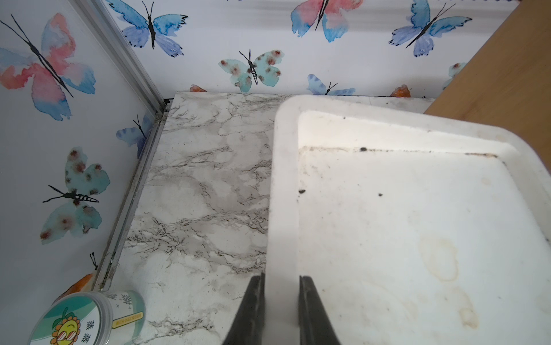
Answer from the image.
What lateral correction lines the TCP up with the small jar located at (92, 318)?
[A] 222 mm right
[B] 222 mm left
=> B
What advance is still needed to bring the fingertips level with the small jar located at (92, 318)?
[A] 71 mm
[B] 664 mm
[C] 315 mm
[D] 149 mm
=> A
how about the small jar located at (92, 318), up or down from the tool axis in the gripper cam?
[A] up
[B] down
=> B
